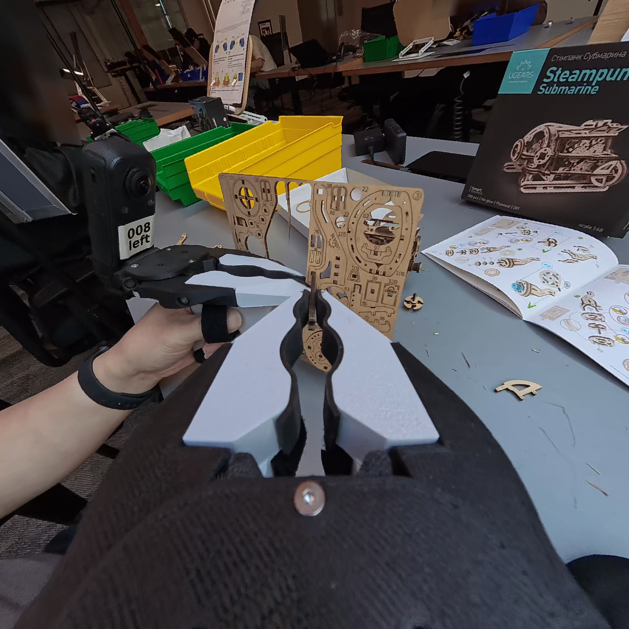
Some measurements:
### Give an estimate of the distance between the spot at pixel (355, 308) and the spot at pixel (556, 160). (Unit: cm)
Roughly 34.8 centimetres in a straight line.

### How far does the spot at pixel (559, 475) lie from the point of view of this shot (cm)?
Around 18.7 centimetres.

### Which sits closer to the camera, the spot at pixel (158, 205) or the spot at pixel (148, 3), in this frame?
Should be the spot at pixel (158, 205).

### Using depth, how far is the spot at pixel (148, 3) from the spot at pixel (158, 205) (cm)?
The distance is about 731.8 centimetres.

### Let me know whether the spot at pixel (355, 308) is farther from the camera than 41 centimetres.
nope

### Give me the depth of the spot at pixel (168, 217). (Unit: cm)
Around 64.6 centimetres.

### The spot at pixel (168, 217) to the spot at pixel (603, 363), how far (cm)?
About 78.8 centimetres.

